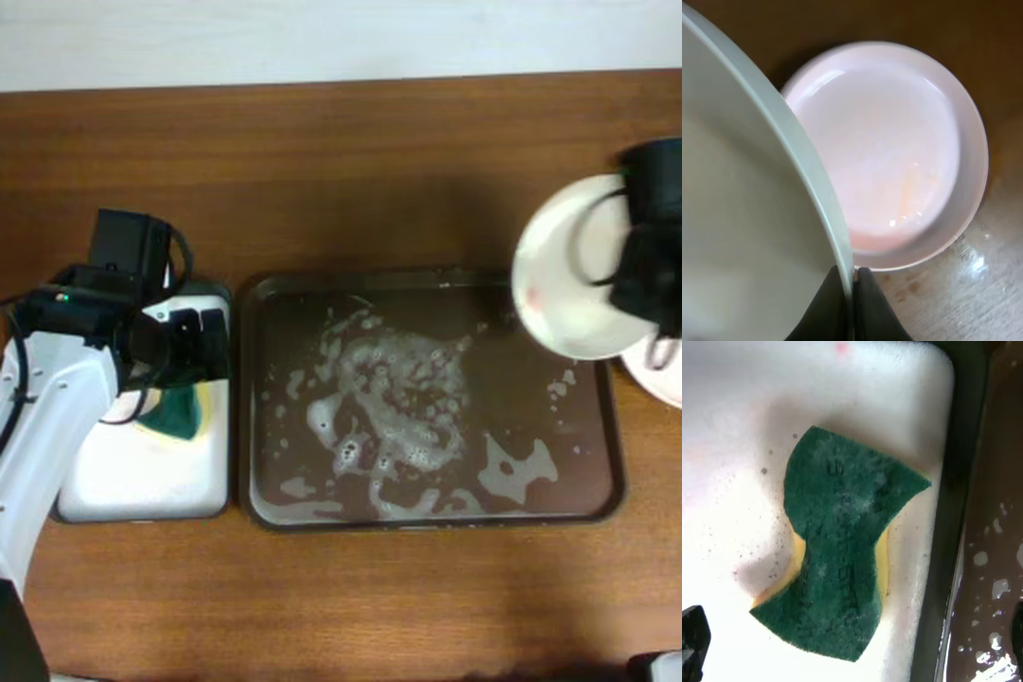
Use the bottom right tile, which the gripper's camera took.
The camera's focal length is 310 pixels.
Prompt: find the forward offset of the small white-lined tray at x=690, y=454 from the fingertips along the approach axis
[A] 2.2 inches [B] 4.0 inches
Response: B

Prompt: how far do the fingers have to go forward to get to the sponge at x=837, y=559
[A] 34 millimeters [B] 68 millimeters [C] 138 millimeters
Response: B

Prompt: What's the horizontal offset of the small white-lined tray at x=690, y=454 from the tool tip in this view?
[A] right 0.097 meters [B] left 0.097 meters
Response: B

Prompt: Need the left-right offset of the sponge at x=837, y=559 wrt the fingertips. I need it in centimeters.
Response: left 1.2 centimeters

